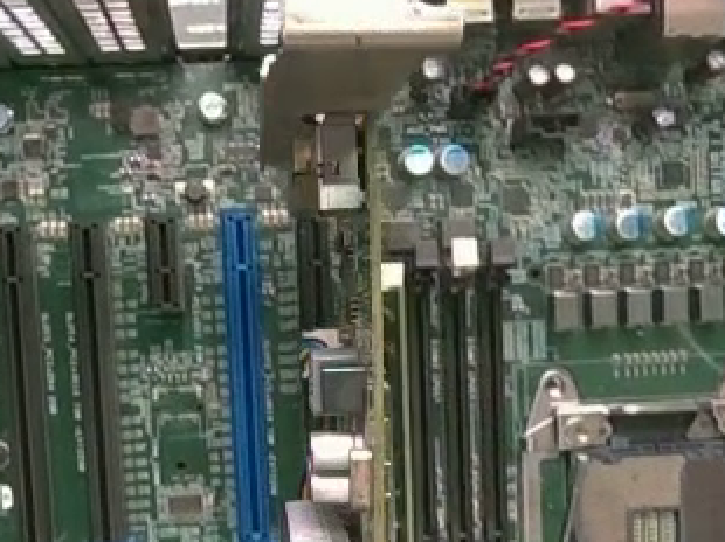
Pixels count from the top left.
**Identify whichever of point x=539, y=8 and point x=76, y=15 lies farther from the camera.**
Point x=539, y=8.

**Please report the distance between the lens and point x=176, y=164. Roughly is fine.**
25 cm.

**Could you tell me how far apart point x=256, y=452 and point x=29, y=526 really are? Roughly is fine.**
7 cm.

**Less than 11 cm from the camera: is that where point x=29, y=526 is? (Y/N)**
N.

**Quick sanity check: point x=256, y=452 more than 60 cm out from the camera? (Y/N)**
N.

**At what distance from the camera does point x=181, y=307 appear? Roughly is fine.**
25 cm.

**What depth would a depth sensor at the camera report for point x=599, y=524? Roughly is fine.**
27 cm.

